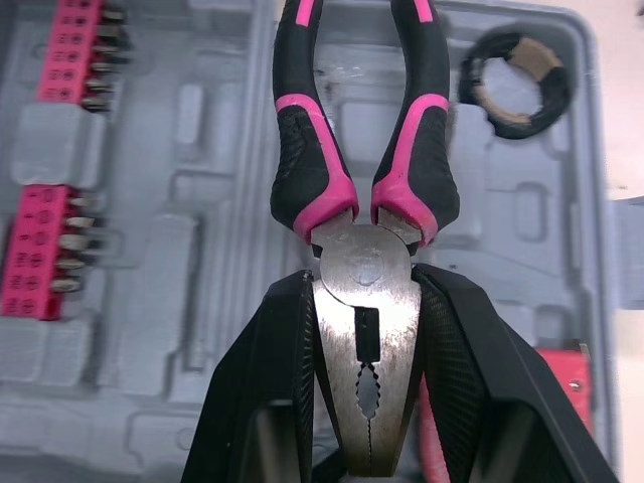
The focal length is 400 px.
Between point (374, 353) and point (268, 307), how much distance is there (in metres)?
0.02

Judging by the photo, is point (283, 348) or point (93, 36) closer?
point (283, 348)

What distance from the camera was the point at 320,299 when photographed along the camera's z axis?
3.28 inches

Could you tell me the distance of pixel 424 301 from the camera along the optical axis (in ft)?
0.27

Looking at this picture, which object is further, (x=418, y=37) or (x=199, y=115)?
(x=199, y=115)

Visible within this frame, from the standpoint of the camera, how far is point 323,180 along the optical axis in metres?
0.09

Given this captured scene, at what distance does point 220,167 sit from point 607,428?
6.47 inches

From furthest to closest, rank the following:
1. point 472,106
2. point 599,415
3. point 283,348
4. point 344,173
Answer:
1. point 472,106
2. point 599,415
3. point 344,173
4. point 283,348

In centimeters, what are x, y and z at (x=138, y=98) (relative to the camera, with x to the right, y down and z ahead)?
(-7.4, -5.6, 15.8)

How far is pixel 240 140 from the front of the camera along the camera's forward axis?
0.499 feet

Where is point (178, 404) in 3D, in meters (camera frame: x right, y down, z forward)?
(-0.050, 0.057, 0.137)

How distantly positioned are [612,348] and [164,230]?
0.17 meters

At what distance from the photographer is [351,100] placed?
0.16 metres

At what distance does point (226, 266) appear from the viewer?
5.60 inches

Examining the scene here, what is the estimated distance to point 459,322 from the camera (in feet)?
0.22

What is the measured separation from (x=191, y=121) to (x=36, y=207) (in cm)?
6.3

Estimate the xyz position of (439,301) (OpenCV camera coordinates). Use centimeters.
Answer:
(2.2, 1.2, 7.5)

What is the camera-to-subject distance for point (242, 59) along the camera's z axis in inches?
6.30

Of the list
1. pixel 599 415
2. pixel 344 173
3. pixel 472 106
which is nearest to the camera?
pixel 344 173

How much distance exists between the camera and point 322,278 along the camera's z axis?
0.276 ft

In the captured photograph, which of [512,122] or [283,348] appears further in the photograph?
[512,122]

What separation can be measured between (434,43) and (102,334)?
14.1 cm

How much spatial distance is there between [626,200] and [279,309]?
140mm
